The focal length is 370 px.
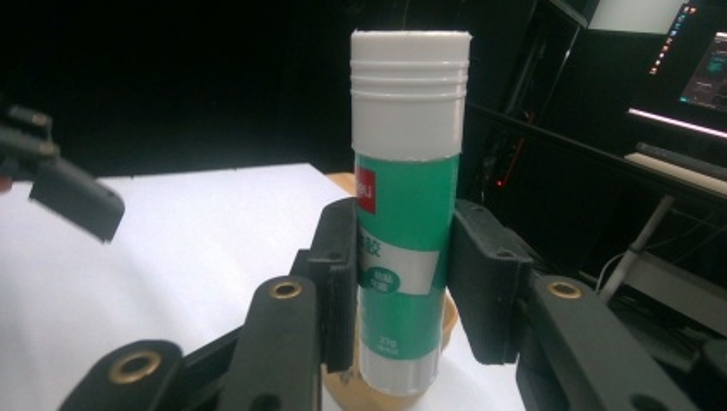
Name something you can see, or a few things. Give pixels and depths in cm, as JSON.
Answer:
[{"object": "green glue stick", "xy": [408, 197], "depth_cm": 8.0}]

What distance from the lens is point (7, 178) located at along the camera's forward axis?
167mm

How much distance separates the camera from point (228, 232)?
1.246ft

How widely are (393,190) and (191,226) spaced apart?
34.3cm

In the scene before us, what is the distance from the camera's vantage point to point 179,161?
3.543ft

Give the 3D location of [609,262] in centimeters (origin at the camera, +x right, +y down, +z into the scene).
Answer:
(102.8, 24.1, 155.1)

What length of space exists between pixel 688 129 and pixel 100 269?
5.412 ft

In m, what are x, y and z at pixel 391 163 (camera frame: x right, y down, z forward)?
(0.006, -0.009, 0.077)

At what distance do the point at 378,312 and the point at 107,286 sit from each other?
0.27 m

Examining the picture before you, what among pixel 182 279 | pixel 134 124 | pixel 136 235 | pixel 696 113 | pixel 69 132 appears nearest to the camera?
pixel 182 279

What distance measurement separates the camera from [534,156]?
1.88 metres

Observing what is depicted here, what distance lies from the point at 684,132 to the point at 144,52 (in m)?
1.68

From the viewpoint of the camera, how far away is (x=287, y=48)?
114.3 cm

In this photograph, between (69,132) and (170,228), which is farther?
(69,132)

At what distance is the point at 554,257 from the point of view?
174.6 cm

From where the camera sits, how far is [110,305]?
0.26m

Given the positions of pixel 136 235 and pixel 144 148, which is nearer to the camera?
pixel 136 235

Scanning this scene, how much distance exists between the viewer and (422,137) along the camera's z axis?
7.3 cm
